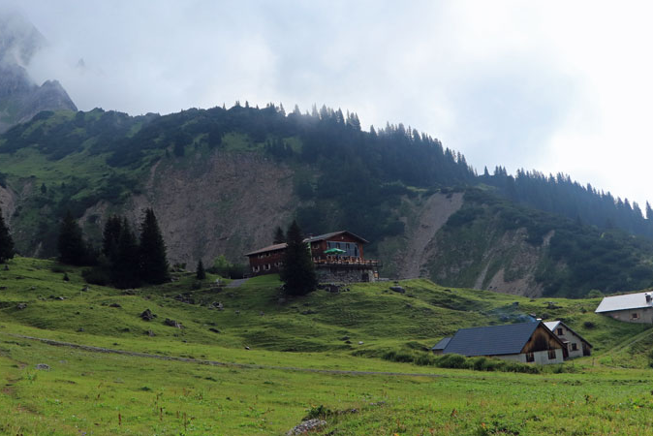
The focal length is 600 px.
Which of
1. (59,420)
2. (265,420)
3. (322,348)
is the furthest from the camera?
(322,348)

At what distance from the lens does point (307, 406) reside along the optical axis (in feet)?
119

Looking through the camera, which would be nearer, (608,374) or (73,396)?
(73,396)

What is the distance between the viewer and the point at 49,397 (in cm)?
3043

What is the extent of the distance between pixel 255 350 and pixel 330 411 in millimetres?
46000

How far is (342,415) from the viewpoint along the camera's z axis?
2527 centimetres

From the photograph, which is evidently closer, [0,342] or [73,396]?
[73,396]

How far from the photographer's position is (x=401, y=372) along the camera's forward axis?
5683 cm

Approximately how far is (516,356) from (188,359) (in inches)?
1515

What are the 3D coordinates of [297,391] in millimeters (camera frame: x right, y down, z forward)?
(-2107, 12278, 42783)

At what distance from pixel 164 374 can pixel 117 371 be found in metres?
3.48

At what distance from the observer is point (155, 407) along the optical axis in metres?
31.7

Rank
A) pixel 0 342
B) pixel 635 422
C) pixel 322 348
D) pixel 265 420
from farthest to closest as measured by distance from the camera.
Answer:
pixel 322 348 → pixel 0 342 → pixel 265 420 → pixel 635 422

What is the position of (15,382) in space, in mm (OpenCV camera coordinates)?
(-18010, 9514, 33568)

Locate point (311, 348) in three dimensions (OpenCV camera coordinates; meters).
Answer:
(-2.03, 16.32, 75.78)

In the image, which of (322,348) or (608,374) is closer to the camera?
(608,374)

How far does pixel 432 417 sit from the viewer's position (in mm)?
21919

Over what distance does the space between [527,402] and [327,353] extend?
165ft

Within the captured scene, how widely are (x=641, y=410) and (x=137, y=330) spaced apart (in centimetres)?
6062

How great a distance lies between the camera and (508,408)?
862 inches

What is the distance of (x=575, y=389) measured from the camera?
4317cm

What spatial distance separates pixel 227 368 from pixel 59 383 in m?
17.8

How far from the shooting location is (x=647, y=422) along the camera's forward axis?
1870 centimetres
